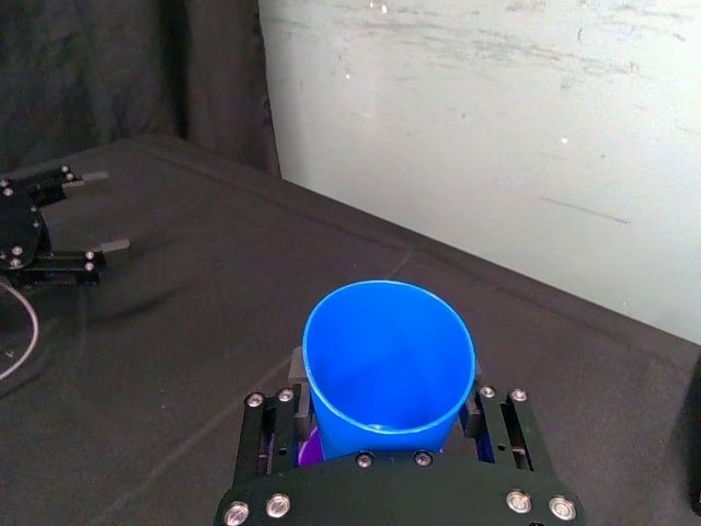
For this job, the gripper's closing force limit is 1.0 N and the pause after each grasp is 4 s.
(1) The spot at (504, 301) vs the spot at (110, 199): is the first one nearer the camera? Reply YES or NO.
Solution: YES
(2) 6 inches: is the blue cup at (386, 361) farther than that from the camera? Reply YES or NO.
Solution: YES
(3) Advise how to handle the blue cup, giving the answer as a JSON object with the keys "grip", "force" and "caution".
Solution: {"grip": "hold it by opposite sides of its outer wall", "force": "gentle", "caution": "keep it upright and avoid squeezing hard enough to bend the wall"}
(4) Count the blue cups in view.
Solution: One blue cup.
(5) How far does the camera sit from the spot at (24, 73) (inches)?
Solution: approximately 23.8 inches
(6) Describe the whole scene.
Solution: A black gripper at the bottom of the photo has a blue cup between its fingers, with a bit of something purple showing beside it. The surface below is covered in dark fabric, and part of another black gripper with a pale cable is at the left. Behind are a dark curtain and a scuffed, pale wall or panel.
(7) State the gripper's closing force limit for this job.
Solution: The gripper's closing force limit is 1.0 N.
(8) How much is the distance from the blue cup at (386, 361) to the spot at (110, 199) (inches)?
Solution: approximately 20.5 inches
